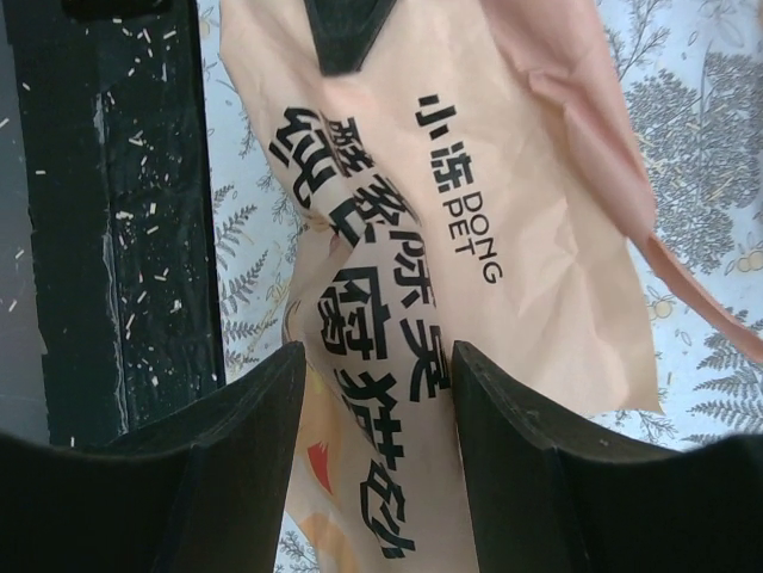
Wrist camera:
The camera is 28.8 centimeters above the table.
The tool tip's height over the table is 13.9 centimeters.
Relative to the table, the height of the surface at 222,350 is 0.0 centimeters.
